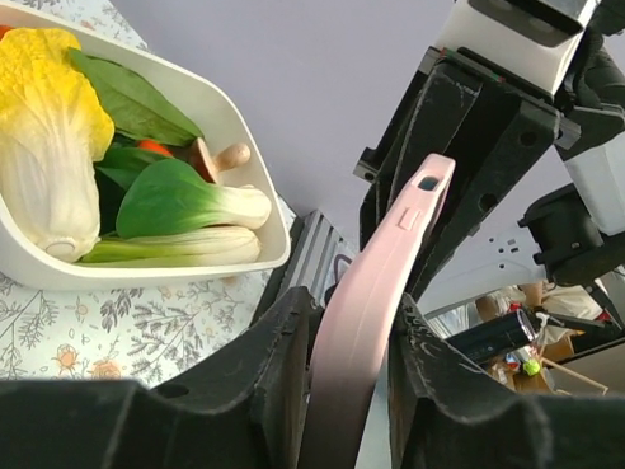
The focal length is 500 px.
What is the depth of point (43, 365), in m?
0.398
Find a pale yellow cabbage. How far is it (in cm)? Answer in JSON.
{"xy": [41, 118], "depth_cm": 39.7}
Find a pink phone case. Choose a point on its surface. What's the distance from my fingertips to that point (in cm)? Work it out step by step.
Where the fingertips would meet: pixel (340, 301), depth ≈ 14.9 cm
Pink phone case: pixel (377, 258), depth ≈ 10.9 cm
Forward = object depth - fingertip depth = 10.9 - 14.9 = -4.0 cm
Right of the fingertips ≈ 0.9 cm
Down from the fingertips ≈ -1.5 cm
Straight-line distance = √(forward² + right² + down²) = √((-4.0)² + 0.9² + (-1.5)²) = 4.4 cm
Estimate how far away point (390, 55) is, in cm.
74.9
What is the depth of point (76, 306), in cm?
44.6
